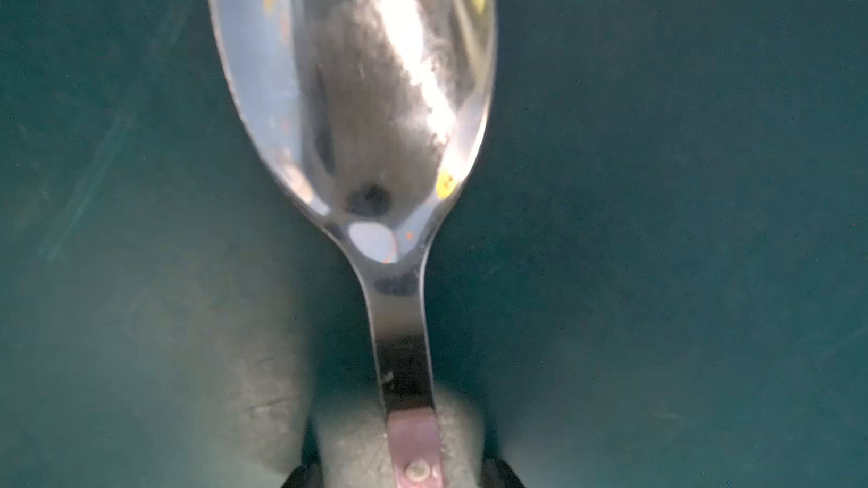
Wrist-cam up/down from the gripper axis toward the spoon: Up
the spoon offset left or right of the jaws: Left 5 mm
